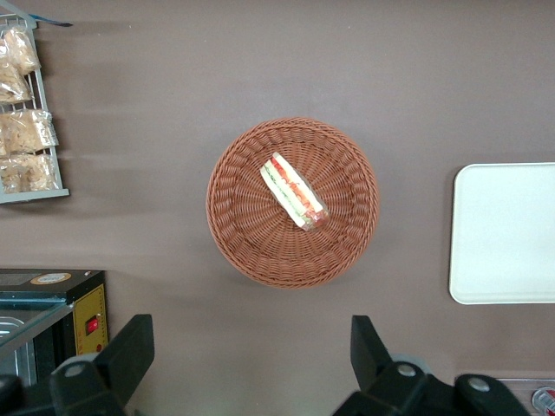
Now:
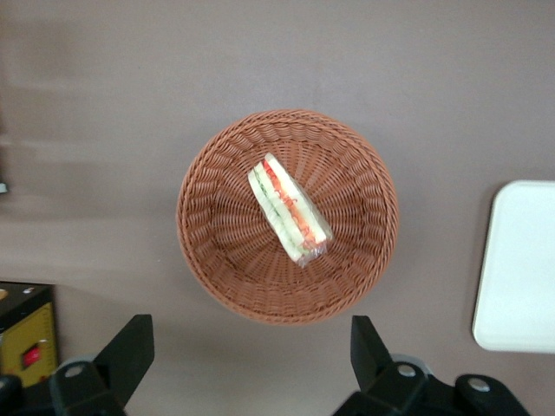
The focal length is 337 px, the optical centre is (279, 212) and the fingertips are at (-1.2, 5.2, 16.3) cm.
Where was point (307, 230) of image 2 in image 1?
[308, 204]
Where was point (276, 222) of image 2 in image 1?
[284, 200]
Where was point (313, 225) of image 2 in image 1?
[312, 200]
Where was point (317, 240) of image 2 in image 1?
[316, 210]
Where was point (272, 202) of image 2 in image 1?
[280, 187]
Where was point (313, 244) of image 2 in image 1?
[313, 213]
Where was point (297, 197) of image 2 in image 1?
[299, 181]
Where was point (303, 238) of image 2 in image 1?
[305, 209]
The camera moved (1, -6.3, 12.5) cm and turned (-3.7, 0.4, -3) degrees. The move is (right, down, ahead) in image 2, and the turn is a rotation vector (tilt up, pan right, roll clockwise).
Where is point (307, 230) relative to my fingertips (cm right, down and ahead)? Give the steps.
In image 1: (308, 204)
Lens distortion: small
With the camera's turn undone = (308, 204) rotated by (3.7, -0.4, 3) degrees = (307, 184)
Parallax in y = 184 - 230 = -46 px
Pixels from centre = 184 - 212 = -28 px
Depth = (focal length * move down - pixels from centre * move ahead) / parallax = (337 * (-6.3) - (-28) * 12.5) / (-46) = (-2123.1 - (-350)) / (-46) = -1773.1 / (-46) = 38.5 cm
Right of the camera = (x - centre x) * depth / focal length = (307 - 279) * 38.5 / 337 = 3.2 cm
Down from the camera = (y - centre y) * depth / focal length = (230 - 212) * 38.5 / 337 = 2.1 cm
Offset = (right, down, depth) - fingertips = (3.2, 2.1, 38.5) - (-1.2, 5.2, 16.3) = (4.4, -3.1, 22.2) cm
Would the fingertips close on that exact spot? no
